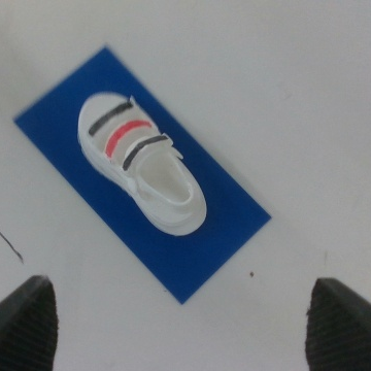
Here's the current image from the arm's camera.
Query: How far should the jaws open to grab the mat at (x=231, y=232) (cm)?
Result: 9.9 centimeters
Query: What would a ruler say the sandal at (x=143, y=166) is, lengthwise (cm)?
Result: 12.9 centimeters
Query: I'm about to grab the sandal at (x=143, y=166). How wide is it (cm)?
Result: 5.2 centimeters
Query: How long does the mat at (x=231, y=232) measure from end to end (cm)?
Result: 19.5 centimeters
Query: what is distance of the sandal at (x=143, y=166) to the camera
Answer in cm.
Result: 33.2 centimeters
